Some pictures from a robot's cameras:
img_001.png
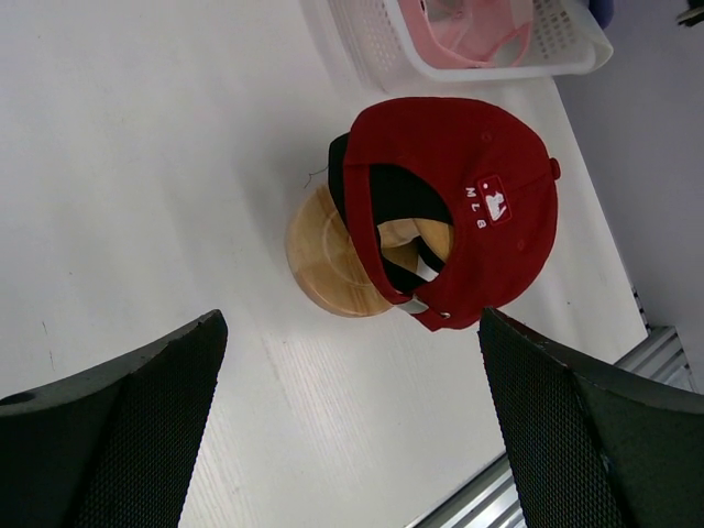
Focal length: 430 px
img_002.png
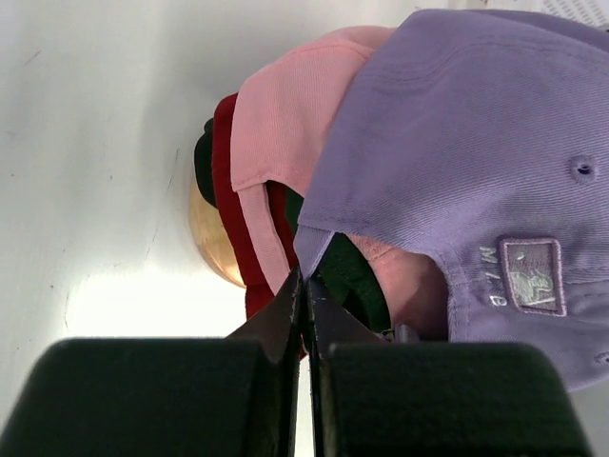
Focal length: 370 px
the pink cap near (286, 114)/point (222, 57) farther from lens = point (222, 57)
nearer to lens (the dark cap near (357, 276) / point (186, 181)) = dark cap near (357, 276)
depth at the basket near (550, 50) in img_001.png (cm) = 63.4
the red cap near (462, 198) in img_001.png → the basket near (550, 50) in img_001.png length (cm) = 51.4
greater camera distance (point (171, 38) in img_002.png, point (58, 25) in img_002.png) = point (171, 38) in img_002.png
